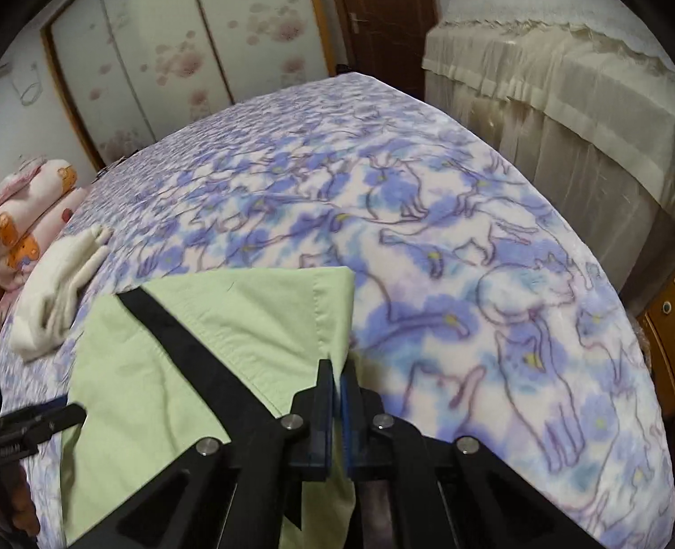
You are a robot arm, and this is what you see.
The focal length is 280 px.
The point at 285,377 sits 14.6 centimetres from the camera.
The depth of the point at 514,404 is 13.5 centimetres.
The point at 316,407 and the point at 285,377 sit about 6.8 centimetres from each other.
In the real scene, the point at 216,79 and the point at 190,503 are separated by 215.5 centimetres, point to point.
